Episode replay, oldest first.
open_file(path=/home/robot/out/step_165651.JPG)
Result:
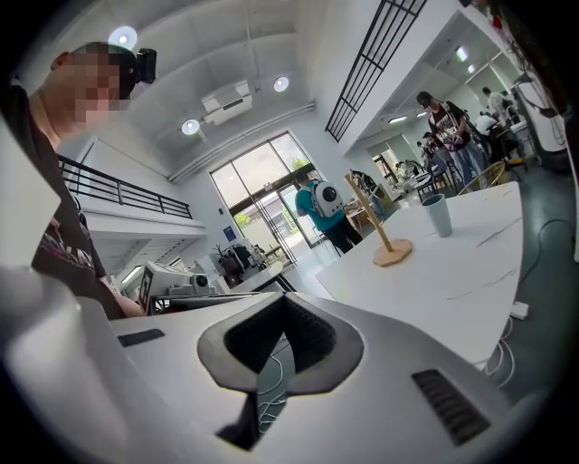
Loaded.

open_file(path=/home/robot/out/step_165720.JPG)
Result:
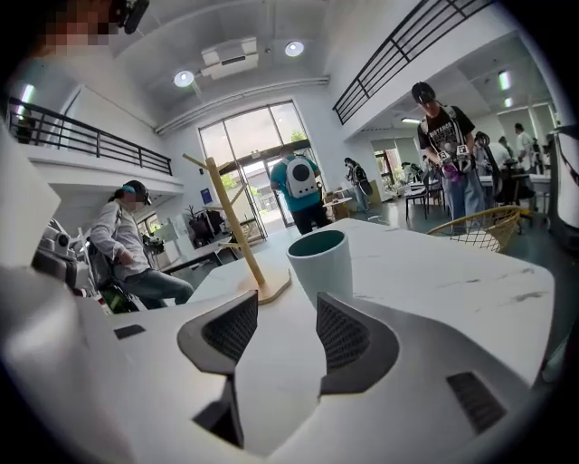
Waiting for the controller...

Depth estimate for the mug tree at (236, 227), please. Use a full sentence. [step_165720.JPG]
The z-distance from the camera to the mug tree at (236, 227) is 1.0 feet.
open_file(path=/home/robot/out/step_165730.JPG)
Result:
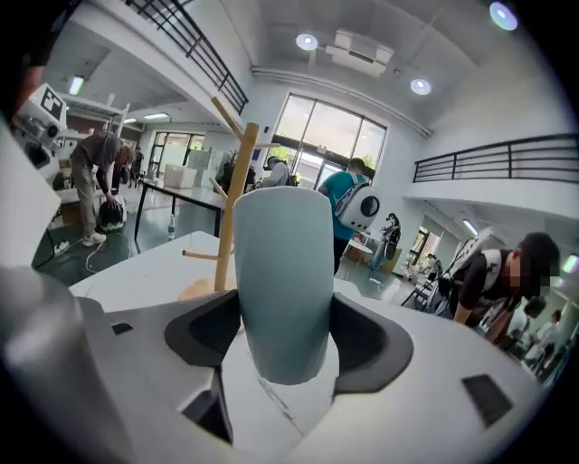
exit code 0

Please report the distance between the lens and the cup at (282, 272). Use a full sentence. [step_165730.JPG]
Measured from the camera, the cup at (282, 272) is 0.2 feet away.
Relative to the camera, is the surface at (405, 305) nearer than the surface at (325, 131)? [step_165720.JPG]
yes
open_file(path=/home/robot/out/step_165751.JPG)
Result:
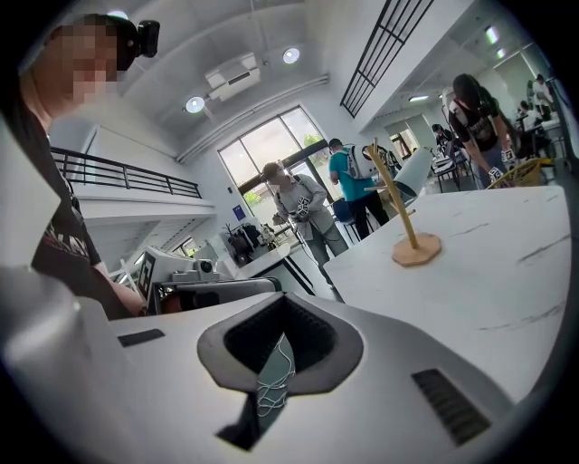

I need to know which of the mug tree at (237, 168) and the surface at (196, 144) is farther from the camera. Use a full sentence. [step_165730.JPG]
Of the mug tree at (237, 168) and the surface at (196, 144), the more distant from the viewpoint is the surface at (196, 144).
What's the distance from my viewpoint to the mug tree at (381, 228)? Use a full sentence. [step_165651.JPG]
Looking through the camera, the mug tree at (381, 228) is about 1.5 feet away.
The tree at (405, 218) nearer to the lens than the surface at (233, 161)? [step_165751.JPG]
yes
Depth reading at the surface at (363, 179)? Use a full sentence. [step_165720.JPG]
The distance between the lens and the surface at (363, 179) is 10.3 feet.
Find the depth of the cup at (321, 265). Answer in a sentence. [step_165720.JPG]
The distance from the camera to the cup at (321, 265) comes out to 0.5 feet.
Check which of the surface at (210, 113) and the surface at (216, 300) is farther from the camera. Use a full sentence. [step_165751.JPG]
Of the surface at (210, 113) and the surface at (216, 300), the more distant from the viewpoint is the surface at (210, 113).
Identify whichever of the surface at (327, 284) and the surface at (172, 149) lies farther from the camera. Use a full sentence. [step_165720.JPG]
Checking the surface at (327, 284) against the surface at (172, 149), the farther from the camera turns out to be the surface at (172, 149).
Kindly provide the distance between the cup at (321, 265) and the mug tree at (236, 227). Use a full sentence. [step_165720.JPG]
The cup at (321, 265) and the mug tree at (236, 227) are 0.8 feet apart.
